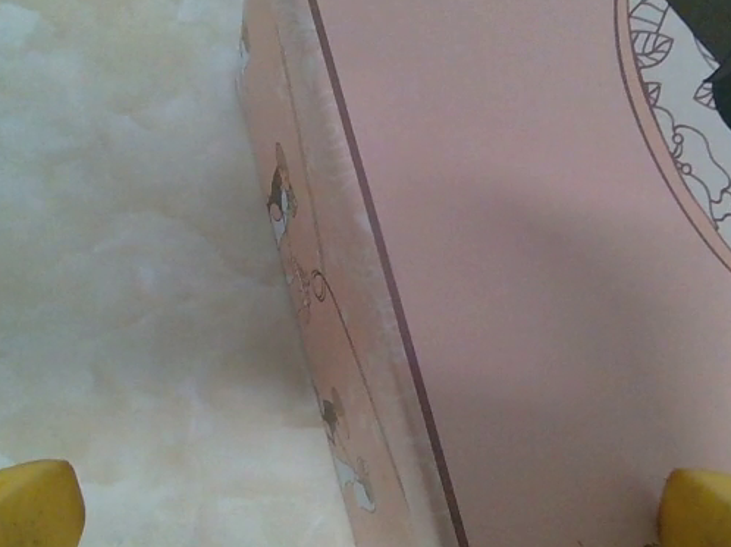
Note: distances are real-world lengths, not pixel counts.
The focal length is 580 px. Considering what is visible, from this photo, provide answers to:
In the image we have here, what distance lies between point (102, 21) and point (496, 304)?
0.513ft

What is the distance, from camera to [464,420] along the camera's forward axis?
8.3 cm

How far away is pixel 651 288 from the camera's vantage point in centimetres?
9.8

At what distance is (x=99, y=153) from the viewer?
0.167 meters

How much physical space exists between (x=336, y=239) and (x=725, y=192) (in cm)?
7.4

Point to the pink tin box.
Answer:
(565, 296)

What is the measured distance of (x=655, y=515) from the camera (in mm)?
91

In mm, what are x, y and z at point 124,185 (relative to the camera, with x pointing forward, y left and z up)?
(167, 70, 25)

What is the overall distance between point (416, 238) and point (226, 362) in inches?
3.70

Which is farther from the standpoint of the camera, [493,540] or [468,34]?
[468,34]

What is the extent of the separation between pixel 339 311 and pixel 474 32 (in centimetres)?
5.5

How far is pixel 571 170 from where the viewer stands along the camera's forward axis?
100mm

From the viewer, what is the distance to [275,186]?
153 millimetres

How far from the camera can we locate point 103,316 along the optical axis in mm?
158

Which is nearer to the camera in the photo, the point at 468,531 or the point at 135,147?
the point at 468,531

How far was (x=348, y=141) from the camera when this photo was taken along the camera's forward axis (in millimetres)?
90

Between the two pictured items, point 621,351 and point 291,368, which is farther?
point 291,368

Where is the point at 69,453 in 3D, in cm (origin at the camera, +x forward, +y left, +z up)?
(14.8, 7.7, -4.7)
